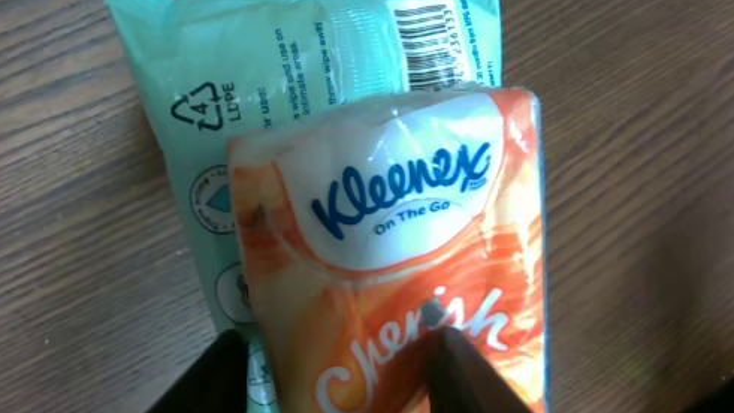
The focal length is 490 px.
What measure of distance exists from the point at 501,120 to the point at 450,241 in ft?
0.072

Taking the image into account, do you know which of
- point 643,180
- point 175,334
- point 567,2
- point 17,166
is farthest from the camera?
point 643,180

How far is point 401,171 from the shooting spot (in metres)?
0.075

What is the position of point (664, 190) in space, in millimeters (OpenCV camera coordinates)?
(165, -9, 282)

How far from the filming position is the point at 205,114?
8.1cm

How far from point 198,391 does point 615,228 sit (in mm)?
262

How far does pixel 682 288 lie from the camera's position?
11.98 inches

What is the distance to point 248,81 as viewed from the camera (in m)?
0.083

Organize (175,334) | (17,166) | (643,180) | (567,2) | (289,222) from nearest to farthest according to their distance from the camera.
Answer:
(289,222) < (17,166) < (175,334) < (567,2) < (643,180)

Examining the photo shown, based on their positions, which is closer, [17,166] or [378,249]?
[378,249]

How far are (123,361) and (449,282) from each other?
16.7 centimetres

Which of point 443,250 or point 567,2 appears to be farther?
point 567,2

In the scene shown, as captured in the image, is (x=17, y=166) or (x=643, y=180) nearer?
(x=17, y=166)

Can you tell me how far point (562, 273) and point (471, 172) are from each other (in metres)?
0.210

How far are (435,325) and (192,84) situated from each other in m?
0.058

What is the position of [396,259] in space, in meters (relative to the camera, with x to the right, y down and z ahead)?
(0.005, 0.008, 0.077)

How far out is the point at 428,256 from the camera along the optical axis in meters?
0.079

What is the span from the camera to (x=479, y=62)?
10.6 centimetres

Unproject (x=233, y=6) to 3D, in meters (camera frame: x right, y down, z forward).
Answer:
(-0.025, -0.037, 0.087)

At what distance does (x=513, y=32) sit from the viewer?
225mm

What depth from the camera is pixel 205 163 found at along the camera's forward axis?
8.2cm

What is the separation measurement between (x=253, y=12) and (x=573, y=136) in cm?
20.6

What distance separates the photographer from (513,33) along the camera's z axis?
0.226 metres
